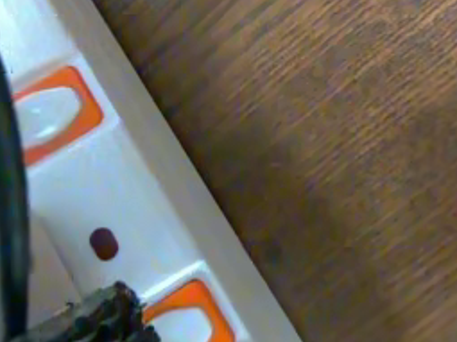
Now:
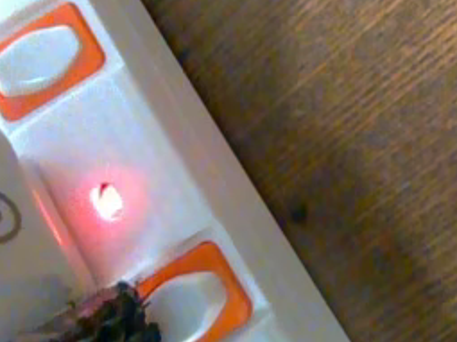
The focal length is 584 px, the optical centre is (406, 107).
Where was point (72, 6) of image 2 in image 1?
[73, 69]
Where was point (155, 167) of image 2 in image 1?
[148, 213]
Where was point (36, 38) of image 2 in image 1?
[40, 97]
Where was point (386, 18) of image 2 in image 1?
[353, 83]
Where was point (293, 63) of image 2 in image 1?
[270, 121]
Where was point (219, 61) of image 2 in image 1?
[202, 118]
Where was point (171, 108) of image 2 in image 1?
[162, 160]
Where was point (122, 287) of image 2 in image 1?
on the gripper
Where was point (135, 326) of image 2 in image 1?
on the gripper
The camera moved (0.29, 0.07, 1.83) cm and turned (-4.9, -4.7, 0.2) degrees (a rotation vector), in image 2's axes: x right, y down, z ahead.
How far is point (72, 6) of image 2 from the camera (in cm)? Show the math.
Match in image 1: (73, 69)
Lens distortion: small
With the camera's turn undone = (73, 69) rotated by (4.9, 4.7, -0.2) degrees = (131, 22)
Parallax in x = 131 - 72 = 59 px
Pixels from centre = 131 - 406 = -275 px
Depth = (focal length * move right - pixels from centre * move ahead) / parallax = (584 * 0.29 - (-275) * 1.83) / 59 = (169.36 - (-503.25)) / 59 = 672.61 / 59 = 11.4 cm
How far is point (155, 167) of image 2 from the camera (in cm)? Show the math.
Match in image 1: (148, 213)
Lens distortion: small
With the camera's turn undone = (148, 213) rotated by (4.9, 4.7, -0.2) degrees = (206, 160)
Parallax in x = 206 - 155 = 51 px
Pixels from centre = 206 - 406 = -200 px
Depth = (focal length * move right - pixels from centre * move ahead) / parallax = (584 * 0.29 - (-200) * 1.83) / 51 = (169.36 - (-366)) / 51 = 535.36 / 51 = 10.5 cm
